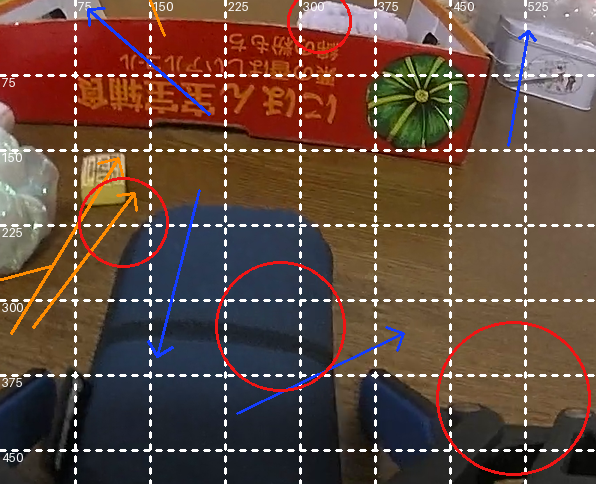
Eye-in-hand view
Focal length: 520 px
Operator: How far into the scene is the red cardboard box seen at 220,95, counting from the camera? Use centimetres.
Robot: 28.4
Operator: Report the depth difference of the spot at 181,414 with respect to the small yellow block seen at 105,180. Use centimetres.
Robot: -12.1
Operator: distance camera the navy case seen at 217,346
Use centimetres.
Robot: 12.4
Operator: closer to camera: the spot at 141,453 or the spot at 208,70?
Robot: spot at 141,453
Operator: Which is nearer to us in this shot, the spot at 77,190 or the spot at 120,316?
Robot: spot at 120,316
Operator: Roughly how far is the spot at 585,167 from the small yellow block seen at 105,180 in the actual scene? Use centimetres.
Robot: 32.2
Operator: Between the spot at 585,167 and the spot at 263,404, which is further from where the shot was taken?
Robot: spot at 585,167
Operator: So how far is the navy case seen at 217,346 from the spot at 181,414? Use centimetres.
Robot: 2.1
